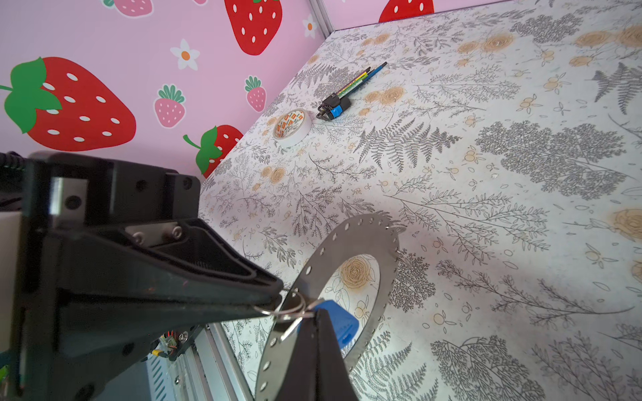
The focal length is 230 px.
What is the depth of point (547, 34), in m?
0.326
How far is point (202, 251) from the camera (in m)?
0.130
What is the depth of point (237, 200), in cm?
49.0
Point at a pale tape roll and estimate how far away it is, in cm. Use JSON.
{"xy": [293, 127], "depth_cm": 51.0}
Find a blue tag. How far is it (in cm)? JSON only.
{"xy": [344, 322], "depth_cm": 11.4}
